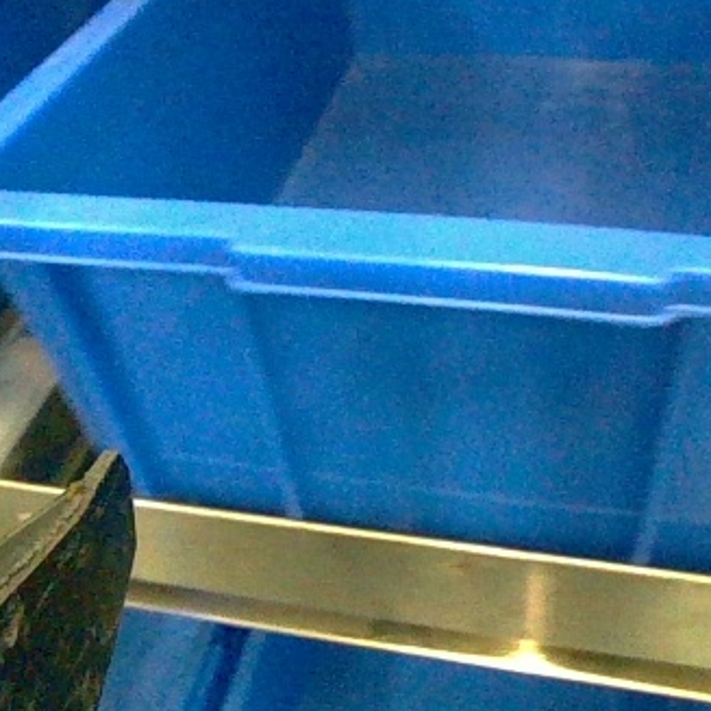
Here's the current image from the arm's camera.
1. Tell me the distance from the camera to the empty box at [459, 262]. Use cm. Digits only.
22.5
